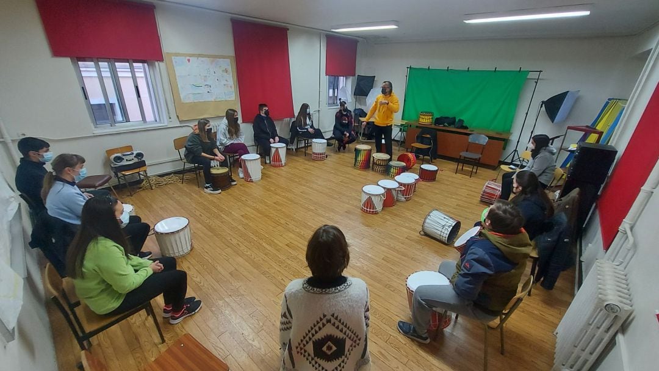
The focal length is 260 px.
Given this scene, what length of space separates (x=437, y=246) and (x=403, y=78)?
581 centimetres

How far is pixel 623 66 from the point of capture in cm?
472

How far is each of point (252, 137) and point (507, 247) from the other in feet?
17.6

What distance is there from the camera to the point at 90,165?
3928 millimetres

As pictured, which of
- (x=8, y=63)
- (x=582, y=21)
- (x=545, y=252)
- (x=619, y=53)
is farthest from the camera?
(x=619, y=53)

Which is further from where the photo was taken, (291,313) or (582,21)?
(582,21)

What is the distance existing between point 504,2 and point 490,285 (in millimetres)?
3419

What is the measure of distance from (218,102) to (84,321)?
433cm

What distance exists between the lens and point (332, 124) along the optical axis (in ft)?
26.0

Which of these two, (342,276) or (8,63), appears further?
(8,63)

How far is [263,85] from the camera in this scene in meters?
5.75

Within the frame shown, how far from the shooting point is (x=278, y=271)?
2.68m

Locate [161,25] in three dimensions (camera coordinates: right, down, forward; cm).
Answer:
(-273, -260, 415)

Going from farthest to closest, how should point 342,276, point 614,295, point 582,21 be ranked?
point 582,21, point 614,295, point 342,276

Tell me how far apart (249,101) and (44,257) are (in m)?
4.11

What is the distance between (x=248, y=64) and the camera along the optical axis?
5387mm

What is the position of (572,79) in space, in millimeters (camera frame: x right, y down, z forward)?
(4963, -2161, 5223)

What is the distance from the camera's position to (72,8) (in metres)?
3.35

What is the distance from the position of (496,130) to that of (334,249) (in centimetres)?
674

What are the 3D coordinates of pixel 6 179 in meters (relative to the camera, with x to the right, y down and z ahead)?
(-3.31, -0.07, 2.62)

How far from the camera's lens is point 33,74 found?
10.8 ft

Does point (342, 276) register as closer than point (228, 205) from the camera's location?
Yes

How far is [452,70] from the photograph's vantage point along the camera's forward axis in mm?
6500
